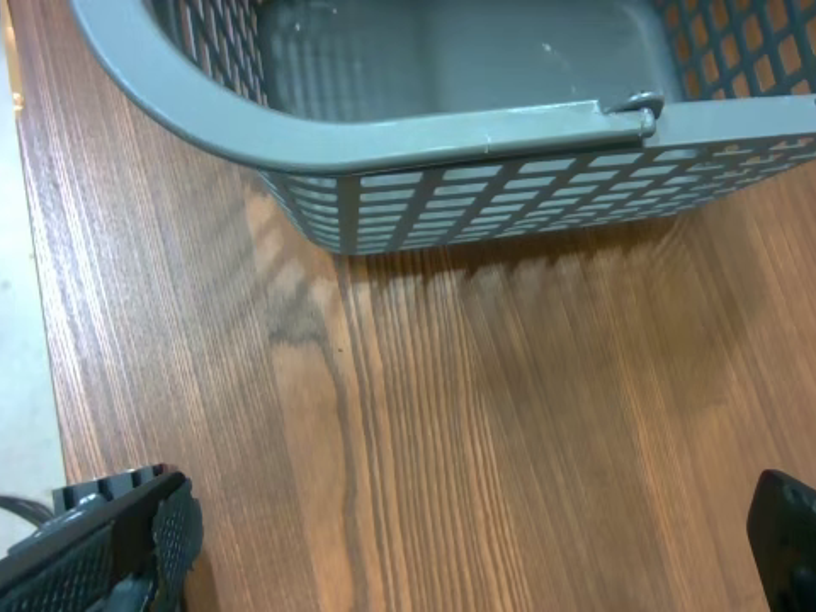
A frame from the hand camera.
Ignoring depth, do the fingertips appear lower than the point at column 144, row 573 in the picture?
No.
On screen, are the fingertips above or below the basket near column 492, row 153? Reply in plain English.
The fingertips appear below the basket near column 492, row 153 in the picture.
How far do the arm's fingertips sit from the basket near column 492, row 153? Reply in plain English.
Straight-line range from the fingertips to the basket near column 492, row 153: 11.6 centimetres.
